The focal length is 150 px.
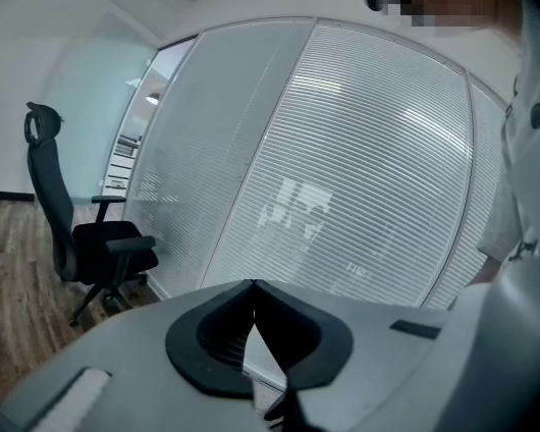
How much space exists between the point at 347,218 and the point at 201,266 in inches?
33.52

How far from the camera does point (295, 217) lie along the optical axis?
720 mm

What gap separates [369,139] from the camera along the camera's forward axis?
61.8 cm

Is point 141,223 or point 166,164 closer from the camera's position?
point 166,164

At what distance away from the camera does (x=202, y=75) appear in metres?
0.866

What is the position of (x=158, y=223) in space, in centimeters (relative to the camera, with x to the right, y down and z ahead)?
(-84.3, 7.1, 99.6)

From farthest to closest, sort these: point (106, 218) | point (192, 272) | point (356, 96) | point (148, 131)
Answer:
point (106, 218) > point (148, 131) > point (192, 272) > point (356, 96)

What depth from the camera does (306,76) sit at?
0.674 metres

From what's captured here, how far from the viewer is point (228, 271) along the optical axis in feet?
2.692

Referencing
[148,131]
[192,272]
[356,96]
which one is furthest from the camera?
[148,131]

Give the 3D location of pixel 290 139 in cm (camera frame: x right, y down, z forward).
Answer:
(11.1, -37.9, 71.6)

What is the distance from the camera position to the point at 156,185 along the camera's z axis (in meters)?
0.995

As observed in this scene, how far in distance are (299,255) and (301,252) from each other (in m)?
0.017

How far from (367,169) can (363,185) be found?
0.077m

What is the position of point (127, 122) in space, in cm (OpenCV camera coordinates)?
(-203.1, -134.9, 144.2)

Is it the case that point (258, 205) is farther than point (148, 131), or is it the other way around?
point (148, 131)

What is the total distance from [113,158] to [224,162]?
2335mm

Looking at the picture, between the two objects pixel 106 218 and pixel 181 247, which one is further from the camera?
pixel 106 218

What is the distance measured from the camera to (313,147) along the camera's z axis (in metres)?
0.689

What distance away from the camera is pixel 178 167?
922mm

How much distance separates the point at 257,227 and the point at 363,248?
49.9 centimetres

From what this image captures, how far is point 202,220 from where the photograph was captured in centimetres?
87.3

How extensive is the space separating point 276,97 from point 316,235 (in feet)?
2.513
